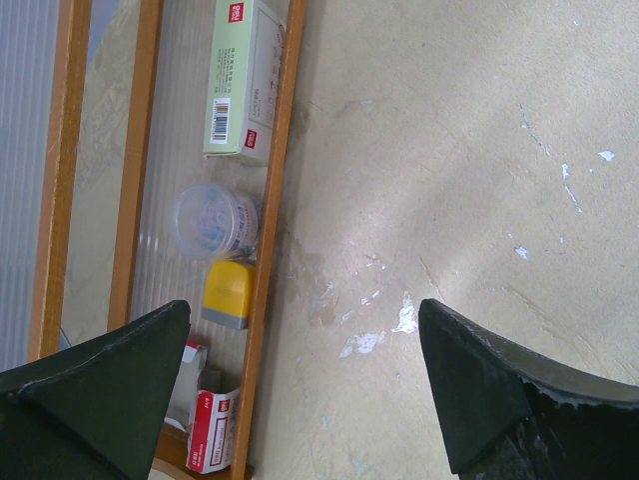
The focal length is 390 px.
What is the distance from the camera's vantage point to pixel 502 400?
0.08 m

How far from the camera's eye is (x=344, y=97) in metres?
0.30

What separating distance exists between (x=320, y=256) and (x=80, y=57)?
0.20 m

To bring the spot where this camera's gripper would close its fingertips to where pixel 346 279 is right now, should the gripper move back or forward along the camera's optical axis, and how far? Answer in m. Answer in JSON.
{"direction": "forward", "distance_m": 0.147}

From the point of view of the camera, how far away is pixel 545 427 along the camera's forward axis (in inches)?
2.57

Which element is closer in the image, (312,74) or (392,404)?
(392,404)

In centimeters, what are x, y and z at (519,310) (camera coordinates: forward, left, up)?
(24.2, -12.2, -4.2)

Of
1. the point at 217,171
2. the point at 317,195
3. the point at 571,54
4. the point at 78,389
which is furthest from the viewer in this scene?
the point at 217,171

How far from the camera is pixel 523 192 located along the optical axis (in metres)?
0.24

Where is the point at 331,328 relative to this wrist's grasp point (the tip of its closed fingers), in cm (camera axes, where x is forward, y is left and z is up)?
(15.3, -1.4, -4.1)

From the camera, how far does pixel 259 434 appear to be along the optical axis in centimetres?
33.2

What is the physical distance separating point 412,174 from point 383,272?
0.238 ft

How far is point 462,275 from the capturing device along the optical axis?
25.8 cm

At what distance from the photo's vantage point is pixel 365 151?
0.948ft

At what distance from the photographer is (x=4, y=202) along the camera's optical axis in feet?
0.75

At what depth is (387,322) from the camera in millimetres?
281

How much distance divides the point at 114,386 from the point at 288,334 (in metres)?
0.23

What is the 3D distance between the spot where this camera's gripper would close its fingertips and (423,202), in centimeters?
15.3

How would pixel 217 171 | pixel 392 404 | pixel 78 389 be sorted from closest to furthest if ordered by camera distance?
1. pixel 78 389
2. pixel 392 404
3. pixel 217 171

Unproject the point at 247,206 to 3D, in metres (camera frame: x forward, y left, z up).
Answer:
(0.303, 0.060, 0.029)

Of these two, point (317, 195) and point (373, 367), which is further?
point (317, 195)

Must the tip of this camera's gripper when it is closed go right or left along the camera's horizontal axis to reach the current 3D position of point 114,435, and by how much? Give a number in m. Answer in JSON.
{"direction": "left", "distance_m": 0.043}

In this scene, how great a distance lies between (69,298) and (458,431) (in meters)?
0.50

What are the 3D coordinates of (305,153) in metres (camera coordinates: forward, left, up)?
(0.313, 0.016, 0.072)

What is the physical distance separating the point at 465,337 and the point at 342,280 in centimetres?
19.6

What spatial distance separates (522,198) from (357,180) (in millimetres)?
113

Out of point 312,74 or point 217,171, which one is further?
point 217,171
